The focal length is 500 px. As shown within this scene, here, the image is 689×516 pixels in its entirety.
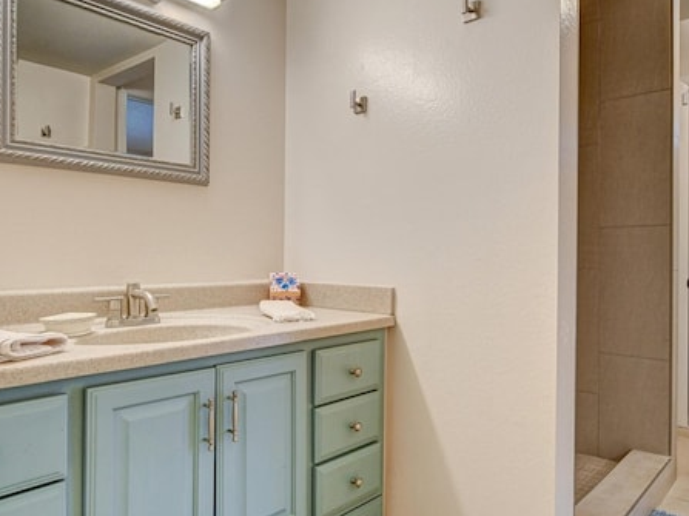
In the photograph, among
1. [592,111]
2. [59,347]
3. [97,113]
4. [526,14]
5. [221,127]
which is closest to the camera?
[59,347]

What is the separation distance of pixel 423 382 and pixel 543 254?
586mm

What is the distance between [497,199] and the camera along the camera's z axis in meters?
1.46

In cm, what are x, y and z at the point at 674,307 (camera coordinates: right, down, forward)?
(149, 22, 218)

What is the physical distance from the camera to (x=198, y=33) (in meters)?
1.87

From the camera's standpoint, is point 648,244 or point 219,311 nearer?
point 219,311

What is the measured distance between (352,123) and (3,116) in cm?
108

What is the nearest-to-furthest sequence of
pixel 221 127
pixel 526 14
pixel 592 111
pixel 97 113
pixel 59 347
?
pixel 59 347
pixel 526 14
pixel 97 113
pixel 221 127
pixel 592 111

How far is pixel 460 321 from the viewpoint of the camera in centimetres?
155

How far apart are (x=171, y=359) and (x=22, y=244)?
2.31 ft

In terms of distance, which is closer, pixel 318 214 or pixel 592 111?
pixel 318 214

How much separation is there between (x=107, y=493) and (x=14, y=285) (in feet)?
2.43

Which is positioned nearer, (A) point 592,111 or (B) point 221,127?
(B) point 221,127

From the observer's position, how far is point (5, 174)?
1491mm

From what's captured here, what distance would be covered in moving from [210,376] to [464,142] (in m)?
1.00

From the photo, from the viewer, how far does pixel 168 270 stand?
1833 millimetres

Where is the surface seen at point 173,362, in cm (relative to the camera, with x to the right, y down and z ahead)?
(-40, 25, 120)

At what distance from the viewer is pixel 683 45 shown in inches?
115

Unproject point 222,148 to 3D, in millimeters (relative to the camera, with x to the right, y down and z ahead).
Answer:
(-472, -428, 1986)

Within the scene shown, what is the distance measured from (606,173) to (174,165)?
1.95 meters

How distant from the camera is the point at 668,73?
219 cm

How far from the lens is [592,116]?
2.39 meters

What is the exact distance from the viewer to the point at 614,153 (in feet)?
7.68
